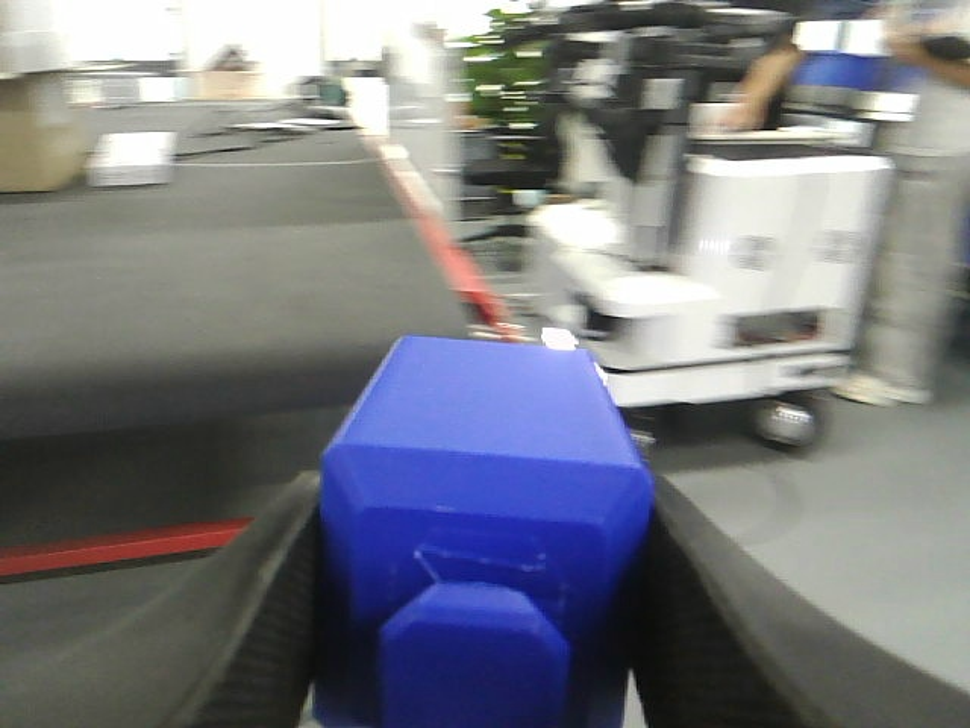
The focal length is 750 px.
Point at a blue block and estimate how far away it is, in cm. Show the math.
Location: (478, 440)
Opposite edges: (322, 530), (645, 539)
Apparent size = sqrt((645 - 322)^2 + (539 - 530)^2) = 323 px
Physical size: about 4.2 cm
Depth = focal length * physical size / apparent size = 750 * 4.2 / 323 = 9.8 cm
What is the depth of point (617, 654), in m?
0.10
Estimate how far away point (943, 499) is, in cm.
202.0
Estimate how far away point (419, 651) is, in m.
0.09
